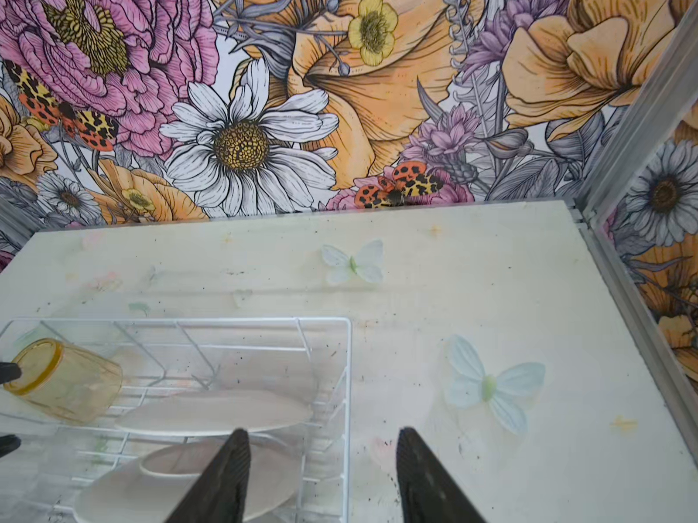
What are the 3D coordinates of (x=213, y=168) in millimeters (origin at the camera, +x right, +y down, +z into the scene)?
(-252, -159, 524)

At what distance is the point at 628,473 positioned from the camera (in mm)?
294

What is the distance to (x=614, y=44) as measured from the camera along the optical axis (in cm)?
38.3

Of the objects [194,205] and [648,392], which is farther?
[194,205]

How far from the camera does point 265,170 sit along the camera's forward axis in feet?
1.71

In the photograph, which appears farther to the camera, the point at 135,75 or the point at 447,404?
the point at 135,75

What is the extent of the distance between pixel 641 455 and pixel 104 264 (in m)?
0.83

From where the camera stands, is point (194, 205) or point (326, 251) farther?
point (194, 205)

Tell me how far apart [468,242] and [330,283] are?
223 mm

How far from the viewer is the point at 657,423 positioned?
0.32 meters

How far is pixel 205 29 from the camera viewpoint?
1.223ft

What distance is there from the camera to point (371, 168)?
51.4 cm

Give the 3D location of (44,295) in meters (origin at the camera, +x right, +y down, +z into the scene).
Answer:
(-0.593, 0.060, 0.512)

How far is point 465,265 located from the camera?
17.90 inches

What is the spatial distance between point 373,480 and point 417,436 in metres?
0.27

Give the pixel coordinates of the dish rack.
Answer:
[344,344]

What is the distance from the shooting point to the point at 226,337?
16.56 inches

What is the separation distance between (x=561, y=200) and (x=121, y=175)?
2.596 ft
